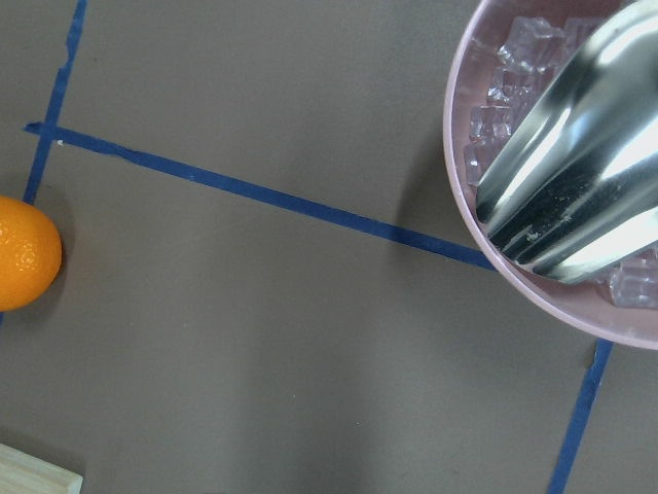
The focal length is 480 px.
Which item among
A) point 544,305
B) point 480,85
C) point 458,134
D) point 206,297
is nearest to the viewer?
point 544,305

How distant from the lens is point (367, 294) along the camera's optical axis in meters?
0.32

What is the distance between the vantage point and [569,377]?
0.31 metres

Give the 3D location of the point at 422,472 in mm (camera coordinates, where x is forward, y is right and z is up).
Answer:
(317, 61, -152)

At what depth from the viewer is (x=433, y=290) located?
314 mm

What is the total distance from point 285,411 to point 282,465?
0.04 meters

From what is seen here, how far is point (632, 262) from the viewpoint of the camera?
25.3 centimetres

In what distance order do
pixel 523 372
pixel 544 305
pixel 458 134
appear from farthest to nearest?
pixel 523 372 > pixel 458 134 > pixel 544 305

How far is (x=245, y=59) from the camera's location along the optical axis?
325 millimetres

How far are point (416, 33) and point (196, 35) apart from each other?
0.15 meters

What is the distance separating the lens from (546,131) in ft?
0.75

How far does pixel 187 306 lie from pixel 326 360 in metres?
0.10

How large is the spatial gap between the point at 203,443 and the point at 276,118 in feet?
0.76

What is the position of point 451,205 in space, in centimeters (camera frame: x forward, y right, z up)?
(31.2, 8.0, 2.6)

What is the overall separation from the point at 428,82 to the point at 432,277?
0.13 metres

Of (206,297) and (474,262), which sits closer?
(474,262)

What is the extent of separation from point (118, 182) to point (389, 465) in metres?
0.27

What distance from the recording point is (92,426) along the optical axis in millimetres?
343

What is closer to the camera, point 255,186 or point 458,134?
point 458,134

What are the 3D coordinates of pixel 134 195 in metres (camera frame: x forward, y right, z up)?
(0.336, -0.139, 0.036)

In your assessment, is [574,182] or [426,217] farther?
[426,217]

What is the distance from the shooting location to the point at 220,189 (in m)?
0.33

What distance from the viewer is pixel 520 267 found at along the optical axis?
0.25 m
